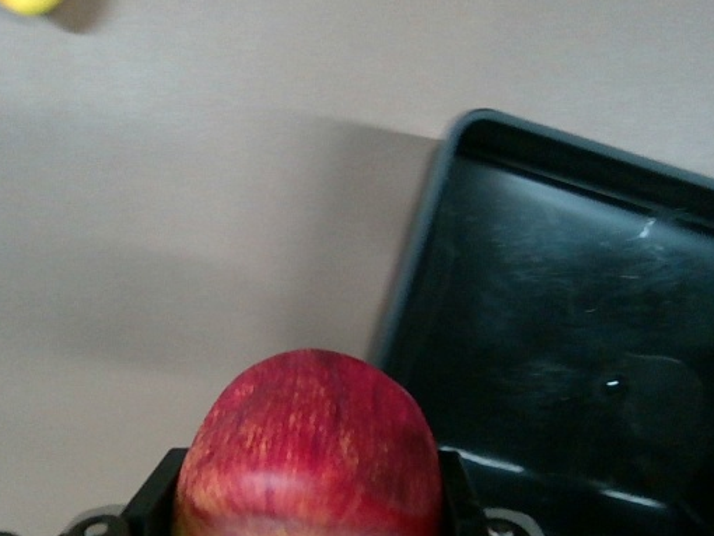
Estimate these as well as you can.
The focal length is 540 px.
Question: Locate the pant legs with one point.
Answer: no pant legs visible

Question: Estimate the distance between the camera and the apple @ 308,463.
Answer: 0.115 metres

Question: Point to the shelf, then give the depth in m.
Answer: not in frame

